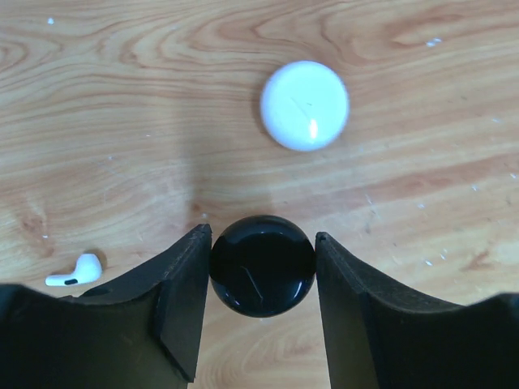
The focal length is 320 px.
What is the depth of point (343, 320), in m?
0.095
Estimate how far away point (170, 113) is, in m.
0.183
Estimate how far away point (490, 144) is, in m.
0.208
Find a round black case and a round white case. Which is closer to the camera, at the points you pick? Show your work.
Round black case: pixel (263, 267), depth ≈ 13.5 cm
Round white case: pixel (304, 106), depth ≈ 17.1 cm
Comparison: 13.5 < 17.1
Closer: round black case
